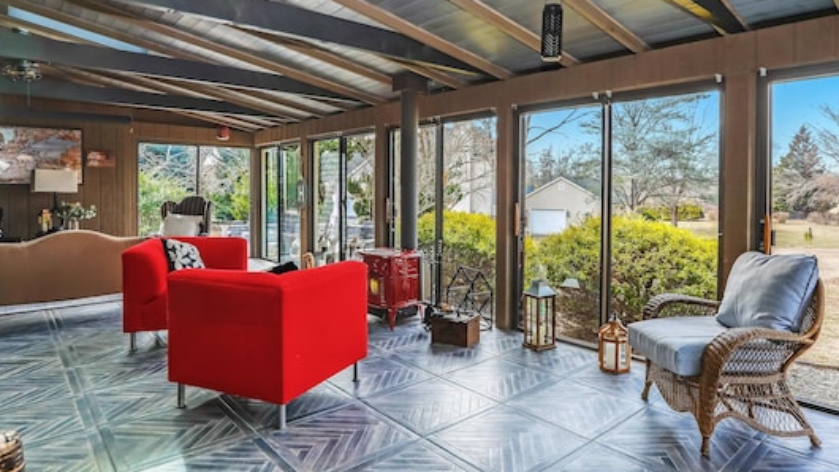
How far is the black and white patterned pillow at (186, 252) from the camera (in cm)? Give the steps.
Edge pixels: (162, 239), (205, 267)
Actual size ~ 45.4 cm
Size in pixels = sqrt((205 - 162)**2 + (267 - 239)**2) = 51 px
Focal length ~ 520 px
Distance = focal length * actual size / size in pixels = 520 * 45.4 / 51 = 462.9 cm
